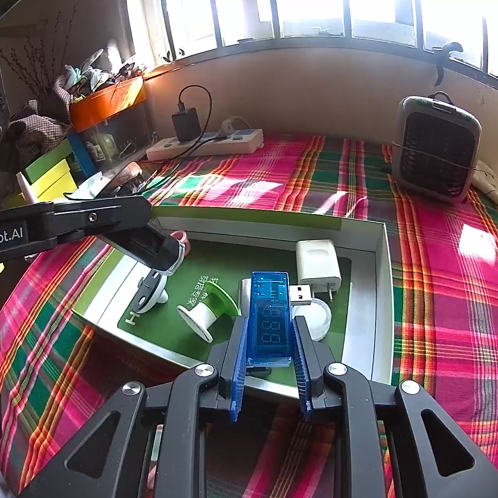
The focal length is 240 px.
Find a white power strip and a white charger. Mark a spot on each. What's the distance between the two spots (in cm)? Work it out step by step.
White power strip: at (243, 140), depth: about 38.8 cm
White charger: at (317, 262), depth: about 18.2 cm
Difference in the image plane: about 23.2 cm
Depth difference = 38.8 - 18.2 = 20.6 cm
Straight-line distance = sqrt(difference in the image plane^2 + depth difference^2) = sqrt(23.2^2 + 20.6^2) = 31.0 cm
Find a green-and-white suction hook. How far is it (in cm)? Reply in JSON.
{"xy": [217, 303], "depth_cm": 16.4}
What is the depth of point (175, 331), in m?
0.177
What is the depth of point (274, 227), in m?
0.222
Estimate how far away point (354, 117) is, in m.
0.393
